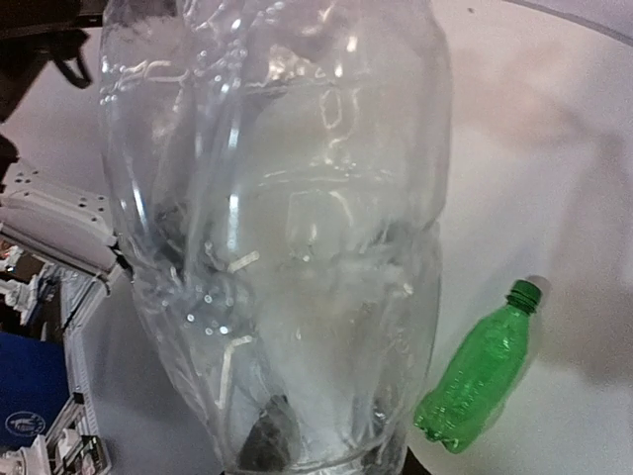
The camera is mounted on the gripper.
Question: What's the difference between how far the point at (x=71, y=115) is and how far the point at (x=485, y=64) is from the camera in centimetres?
Answer: about 7.2cm

